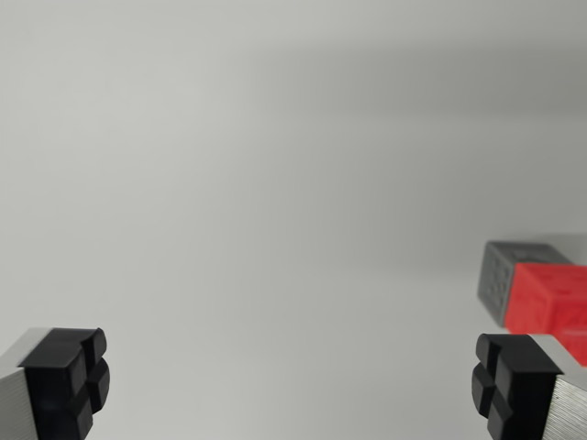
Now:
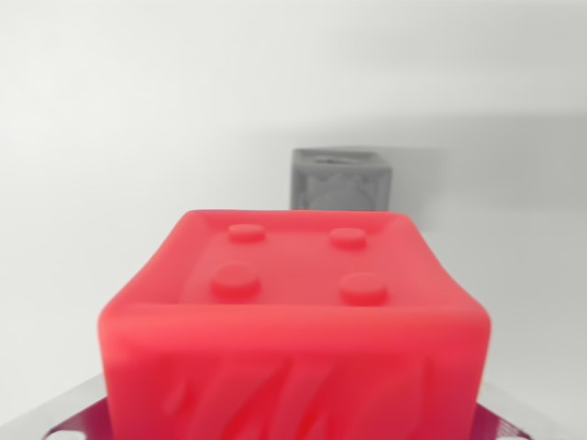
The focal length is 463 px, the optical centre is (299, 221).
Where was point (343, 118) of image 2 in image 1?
[526, 220]
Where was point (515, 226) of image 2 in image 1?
out of view
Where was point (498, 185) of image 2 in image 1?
out of view
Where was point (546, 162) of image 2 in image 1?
out of view
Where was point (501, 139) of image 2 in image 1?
out of view
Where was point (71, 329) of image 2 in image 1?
[306, 367]
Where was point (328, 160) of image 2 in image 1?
[527, 258]
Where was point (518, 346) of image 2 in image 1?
out of view
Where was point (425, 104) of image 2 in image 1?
out of view
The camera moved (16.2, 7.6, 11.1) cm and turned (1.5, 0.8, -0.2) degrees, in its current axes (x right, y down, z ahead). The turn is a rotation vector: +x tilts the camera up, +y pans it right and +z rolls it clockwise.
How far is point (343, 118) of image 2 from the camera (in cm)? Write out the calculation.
Same point in image 1: (526, 220)
Lens distortion: small
Without the rotation = (526, 220) rotated by (-1.5, -0.8, 0.2) degrees = (518, 233)
Disparity in x = 518 - 343 = 175 px
Pixels from centre = 518 - 299 = 219 px
Depth = (focal length · move right - pixels from centre · move ahead) / disparity = (463 · 16.2 - 219 · 11.1) / 175 = (7500.6 - 2430.9) / 175 = 5069.7 / 175 = 29.0 cm
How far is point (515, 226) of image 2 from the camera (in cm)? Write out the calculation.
Same point in image 1: out of view, so can't triangulate
Depth ≈ 31.3 cm
